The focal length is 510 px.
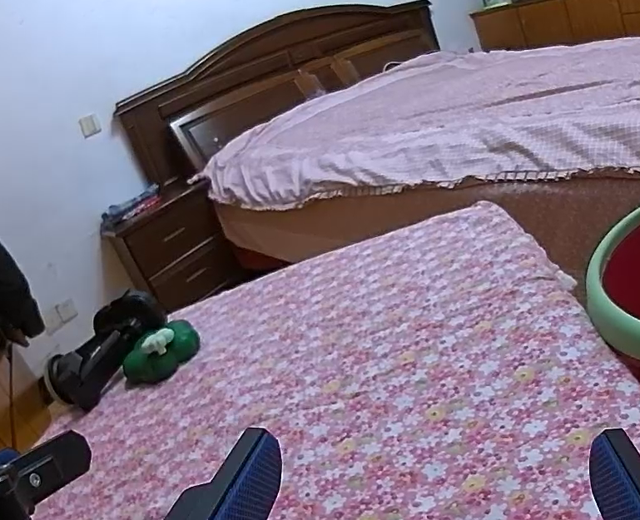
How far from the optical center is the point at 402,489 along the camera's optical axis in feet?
0.853

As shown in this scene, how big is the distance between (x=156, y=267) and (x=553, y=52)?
2.000 metres

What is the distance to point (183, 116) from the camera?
229.0 cm

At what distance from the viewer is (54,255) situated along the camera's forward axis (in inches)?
81.86

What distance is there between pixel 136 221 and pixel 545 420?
6.326ft

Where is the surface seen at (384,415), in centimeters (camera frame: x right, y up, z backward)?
(4.0, -10.2, -32.5)

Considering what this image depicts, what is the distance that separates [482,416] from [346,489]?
9.2cm

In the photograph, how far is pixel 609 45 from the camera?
188.4cm

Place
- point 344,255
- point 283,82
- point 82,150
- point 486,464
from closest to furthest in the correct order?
point 486,464 < point 344,255 < point 82,150 < point 283,82

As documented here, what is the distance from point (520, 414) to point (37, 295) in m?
2.252

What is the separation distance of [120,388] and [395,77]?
2.299m

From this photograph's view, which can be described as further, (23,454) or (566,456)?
(566,456)

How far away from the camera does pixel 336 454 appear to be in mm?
310

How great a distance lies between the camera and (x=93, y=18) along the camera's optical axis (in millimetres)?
2052

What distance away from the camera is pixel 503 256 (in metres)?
0.441

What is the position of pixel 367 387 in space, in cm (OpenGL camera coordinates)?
(3.2, -9.1, -36.0)

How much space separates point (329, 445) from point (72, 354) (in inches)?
15.06

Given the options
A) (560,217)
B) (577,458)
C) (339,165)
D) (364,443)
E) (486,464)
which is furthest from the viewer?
(339,165)

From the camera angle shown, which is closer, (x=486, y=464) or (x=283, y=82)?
(x=486, y=464)

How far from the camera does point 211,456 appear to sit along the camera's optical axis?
1.187 ft

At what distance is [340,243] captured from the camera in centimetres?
152.6

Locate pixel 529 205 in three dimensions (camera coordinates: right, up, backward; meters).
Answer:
(0.397, 0.108, -0.926)

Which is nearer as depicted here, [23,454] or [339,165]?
[23,454]
